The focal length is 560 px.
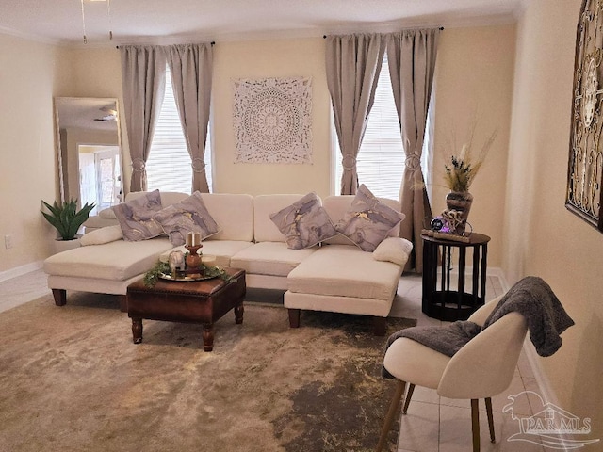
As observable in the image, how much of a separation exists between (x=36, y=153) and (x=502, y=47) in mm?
4816

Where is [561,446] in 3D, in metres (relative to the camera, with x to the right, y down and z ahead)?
(1.14, 0.97, 2.44)

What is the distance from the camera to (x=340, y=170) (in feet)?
19.1

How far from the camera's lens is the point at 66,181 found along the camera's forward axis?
622 cm

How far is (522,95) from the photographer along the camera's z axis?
4.48 metres

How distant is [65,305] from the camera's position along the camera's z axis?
15.1 ft

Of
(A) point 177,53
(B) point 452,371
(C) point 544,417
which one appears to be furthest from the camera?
(A) point 177,53

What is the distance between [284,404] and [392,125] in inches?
137

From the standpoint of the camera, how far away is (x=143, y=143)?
6.21 meters

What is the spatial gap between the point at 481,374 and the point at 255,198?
130 inches

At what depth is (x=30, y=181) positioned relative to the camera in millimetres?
5816

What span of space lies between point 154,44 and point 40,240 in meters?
2.45

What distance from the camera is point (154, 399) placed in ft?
9.70

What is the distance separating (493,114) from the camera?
5.32m

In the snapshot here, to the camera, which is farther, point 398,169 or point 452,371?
point 398,169

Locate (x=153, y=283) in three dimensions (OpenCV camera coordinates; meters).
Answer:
(-0.99, 0.39, 3.72)

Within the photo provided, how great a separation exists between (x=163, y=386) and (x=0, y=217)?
10.9ft

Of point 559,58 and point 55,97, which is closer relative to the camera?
point 559,58

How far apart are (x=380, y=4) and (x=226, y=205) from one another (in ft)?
7.31

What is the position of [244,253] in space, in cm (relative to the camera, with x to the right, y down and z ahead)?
(-47, 23, 459)

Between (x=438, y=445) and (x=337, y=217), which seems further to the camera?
(x=337, y=217)

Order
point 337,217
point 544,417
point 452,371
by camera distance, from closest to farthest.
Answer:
point 452,371 → point 544,417 → point 337,217

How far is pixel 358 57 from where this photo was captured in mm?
5453
